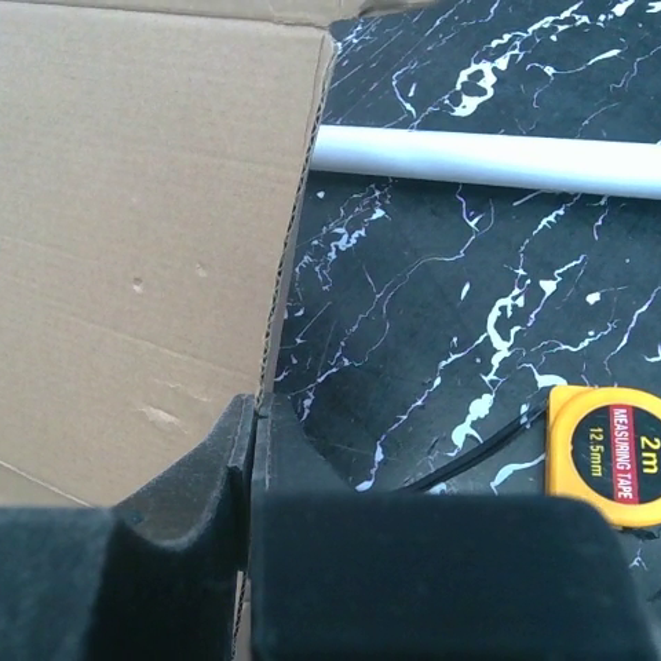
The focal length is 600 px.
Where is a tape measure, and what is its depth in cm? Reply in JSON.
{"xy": [625, 457], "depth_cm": 23.5}
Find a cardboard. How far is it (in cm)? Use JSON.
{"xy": [6, 171], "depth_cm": 19.9}
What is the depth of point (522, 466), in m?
0.263
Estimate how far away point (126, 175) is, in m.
0.177
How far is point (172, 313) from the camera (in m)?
0.181
